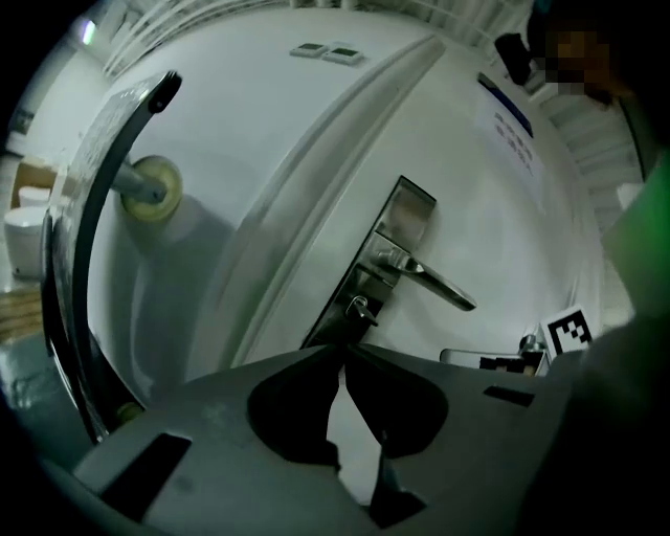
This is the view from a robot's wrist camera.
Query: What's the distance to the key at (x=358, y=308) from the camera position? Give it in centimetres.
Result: about 20.3 cm
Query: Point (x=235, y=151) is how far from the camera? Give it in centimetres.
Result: about 22.5 cm
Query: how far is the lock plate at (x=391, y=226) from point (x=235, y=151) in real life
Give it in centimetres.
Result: about 31.1 cm
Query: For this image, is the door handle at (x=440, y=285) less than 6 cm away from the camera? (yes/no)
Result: no
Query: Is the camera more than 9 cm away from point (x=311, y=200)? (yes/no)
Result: yes
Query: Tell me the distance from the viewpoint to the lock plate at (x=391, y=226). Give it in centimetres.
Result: about 20.2 cm
